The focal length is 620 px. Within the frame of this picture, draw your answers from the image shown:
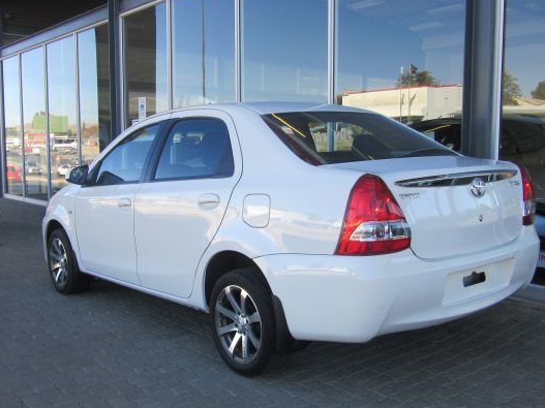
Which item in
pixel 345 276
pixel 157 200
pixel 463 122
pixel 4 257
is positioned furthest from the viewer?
pixel 4 257

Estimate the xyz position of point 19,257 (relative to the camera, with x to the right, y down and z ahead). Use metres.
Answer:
(-3.46, 0.73, 8.37)

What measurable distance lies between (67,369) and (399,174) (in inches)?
98.8

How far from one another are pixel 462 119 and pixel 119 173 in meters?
3.15

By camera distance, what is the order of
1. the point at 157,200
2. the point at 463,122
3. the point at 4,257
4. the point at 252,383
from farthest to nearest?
the point at 4,257 → the point at 463,122 → the point at 157,200 → the point at 252,383

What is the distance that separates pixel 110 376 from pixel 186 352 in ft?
1.97

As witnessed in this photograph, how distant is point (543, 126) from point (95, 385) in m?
5.01

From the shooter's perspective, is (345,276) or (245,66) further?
(245,66)

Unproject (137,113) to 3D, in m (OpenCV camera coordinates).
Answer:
(-2.25, -1.51, 10.24)

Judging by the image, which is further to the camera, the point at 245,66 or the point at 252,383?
the point at 245,66

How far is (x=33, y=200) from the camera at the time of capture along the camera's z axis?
42.8 ft

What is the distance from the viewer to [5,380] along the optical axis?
12.7 ft

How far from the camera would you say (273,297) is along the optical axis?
3489 mm

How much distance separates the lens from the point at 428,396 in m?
3.51

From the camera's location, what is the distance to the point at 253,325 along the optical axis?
146 inches

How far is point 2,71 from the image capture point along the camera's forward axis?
1451 cm

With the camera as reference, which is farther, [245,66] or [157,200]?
[245,66]

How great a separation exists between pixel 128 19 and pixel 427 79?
210 inches

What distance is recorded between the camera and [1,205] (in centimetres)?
1432

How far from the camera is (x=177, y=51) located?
966 centimetres

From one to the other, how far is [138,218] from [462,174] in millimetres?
2392

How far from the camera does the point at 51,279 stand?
636 centimetres

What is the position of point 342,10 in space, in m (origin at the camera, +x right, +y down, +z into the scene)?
(0.85, -2.33, 7.49)
